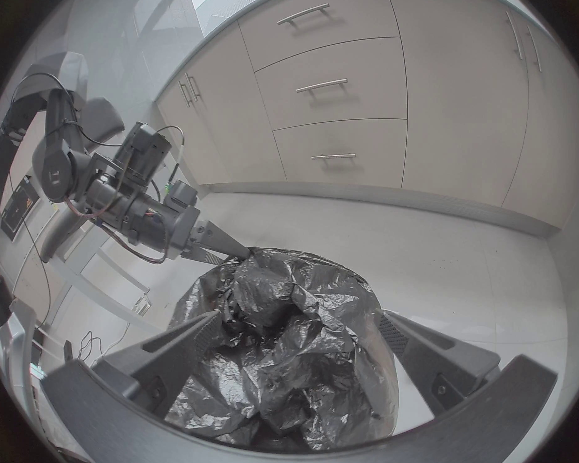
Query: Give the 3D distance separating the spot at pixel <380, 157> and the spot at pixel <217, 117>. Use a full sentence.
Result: The straight-line distance between the spot at pixel <380, 157> and the spot at pixel <217, 117> is 67.9 centimetres.
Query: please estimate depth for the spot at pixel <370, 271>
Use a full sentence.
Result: The depth of the spot at pixel <370, 271> is 40.4 centimetres.
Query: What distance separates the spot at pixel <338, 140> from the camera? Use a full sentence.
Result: Relative to the camera, the spot at pixel <338, 140> sits at a depth of 45.7 centimetres.
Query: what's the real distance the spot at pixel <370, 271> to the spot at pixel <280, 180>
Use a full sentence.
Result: The distance of the spot at pixel <370, 271> from the spot at pixel <280, 180> is about 52.0 centimetres.
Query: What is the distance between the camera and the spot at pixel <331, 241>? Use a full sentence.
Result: The image puts the spot at pixel <331, 241> at a depth of 52.3 centimetres.
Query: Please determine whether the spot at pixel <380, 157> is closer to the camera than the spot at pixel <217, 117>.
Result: Yes
